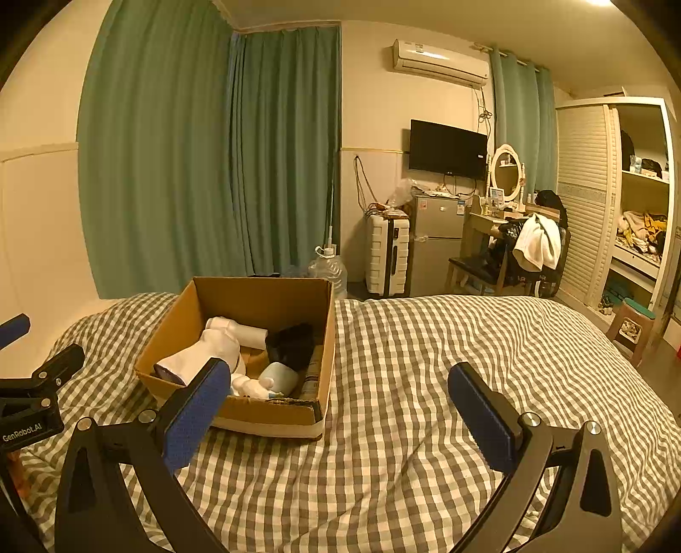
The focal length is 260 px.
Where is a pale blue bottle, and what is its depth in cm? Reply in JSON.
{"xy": [279, 377], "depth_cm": 32.4}
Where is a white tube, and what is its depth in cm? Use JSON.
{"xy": [236, 330], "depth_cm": 38.1}
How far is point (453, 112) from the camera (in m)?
1.797
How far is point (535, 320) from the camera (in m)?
0.464
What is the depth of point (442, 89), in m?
1.713
